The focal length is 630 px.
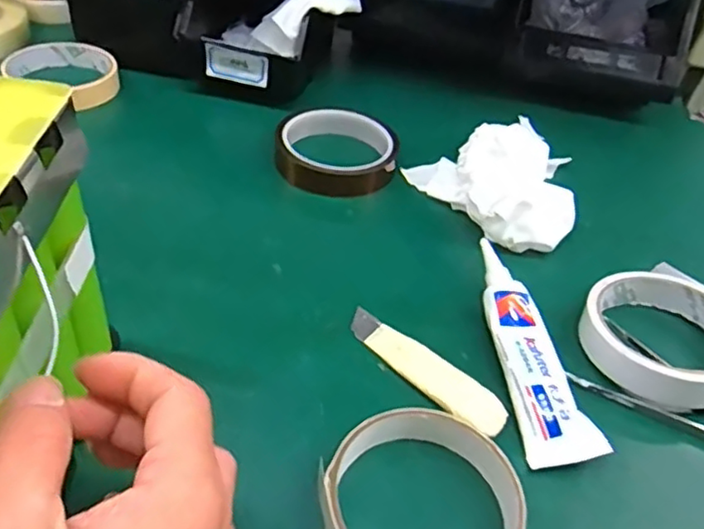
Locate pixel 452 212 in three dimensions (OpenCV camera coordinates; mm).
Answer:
(71, -36, 442)

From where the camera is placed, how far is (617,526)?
285mm

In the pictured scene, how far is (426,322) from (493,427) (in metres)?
0.076

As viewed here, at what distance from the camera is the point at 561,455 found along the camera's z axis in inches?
11.75

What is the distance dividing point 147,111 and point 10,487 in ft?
1.387

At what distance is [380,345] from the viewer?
1.136 feet

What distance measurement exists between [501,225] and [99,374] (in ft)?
0.876

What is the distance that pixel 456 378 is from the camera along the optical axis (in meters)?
0.331

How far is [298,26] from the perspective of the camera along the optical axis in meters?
0.510

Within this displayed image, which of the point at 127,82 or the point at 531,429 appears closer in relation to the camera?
the point at 531,429

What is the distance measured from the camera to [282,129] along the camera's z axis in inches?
18.39

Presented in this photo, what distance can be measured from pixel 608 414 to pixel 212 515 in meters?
0.228

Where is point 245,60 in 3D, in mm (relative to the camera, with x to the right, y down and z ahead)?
(-85, -164, 506)

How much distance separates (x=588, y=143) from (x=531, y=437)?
0.313m

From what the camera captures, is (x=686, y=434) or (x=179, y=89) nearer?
(x=686, y=434)

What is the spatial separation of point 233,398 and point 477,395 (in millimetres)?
123

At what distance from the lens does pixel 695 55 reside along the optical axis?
1.827 feet

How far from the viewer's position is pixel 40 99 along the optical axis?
0.226m

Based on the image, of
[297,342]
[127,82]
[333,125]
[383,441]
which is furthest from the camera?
[127,82]

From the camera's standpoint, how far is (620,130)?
560mm

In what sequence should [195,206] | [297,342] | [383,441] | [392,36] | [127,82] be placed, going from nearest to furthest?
[383,441] → [297,342] → [195,206] → [127,82] → [392,36]

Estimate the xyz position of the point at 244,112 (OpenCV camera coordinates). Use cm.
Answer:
(-9.1, -12.9, 53.5)
